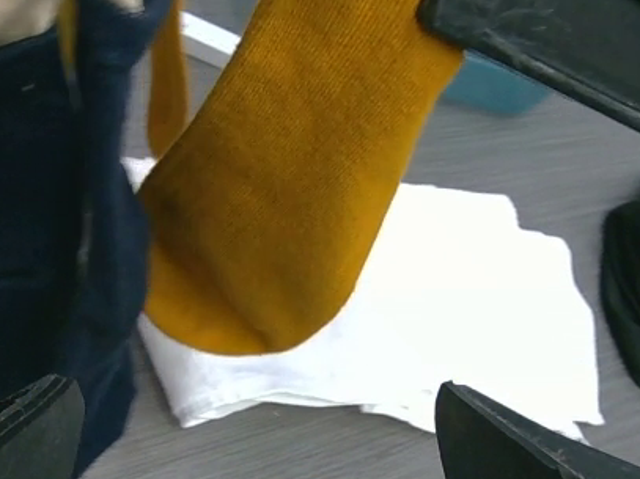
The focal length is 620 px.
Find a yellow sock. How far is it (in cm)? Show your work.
Pixel: (268, 200)
Edge pixels: (219, 81), (405, 170)
Span in the image = √((405 − 219)² + (170 − 81)²) = 206 px
True span ≈ 5.4 cm
Distance = focal length × true span / span in the image = 620 × 5.4 / 206 = 16.3 cm
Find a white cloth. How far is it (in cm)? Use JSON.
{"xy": [467, 299], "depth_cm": 49.5}
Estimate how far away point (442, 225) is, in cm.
52.1
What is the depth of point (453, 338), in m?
0.472
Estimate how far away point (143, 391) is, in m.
0.412
